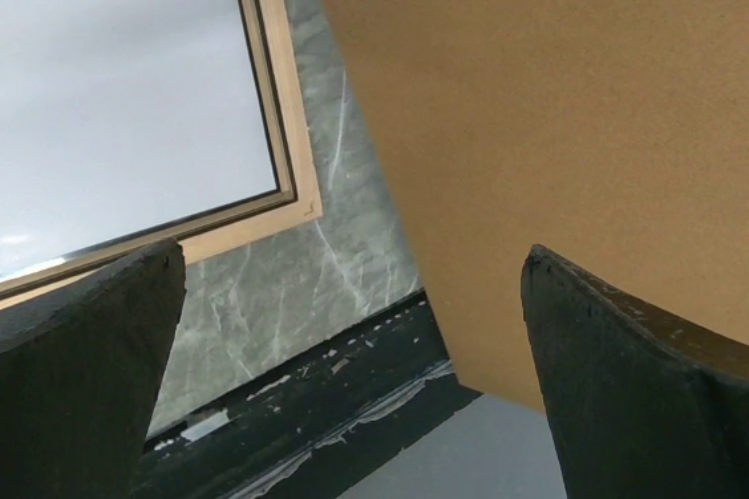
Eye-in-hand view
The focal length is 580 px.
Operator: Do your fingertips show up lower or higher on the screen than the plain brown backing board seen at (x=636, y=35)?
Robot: Lower.
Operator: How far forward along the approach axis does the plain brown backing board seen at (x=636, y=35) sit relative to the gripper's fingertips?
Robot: 93 millimeters.
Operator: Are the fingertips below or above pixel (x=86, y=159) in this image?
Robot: Below.
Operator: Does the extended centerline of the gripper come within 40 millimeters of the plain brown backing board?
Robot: No.
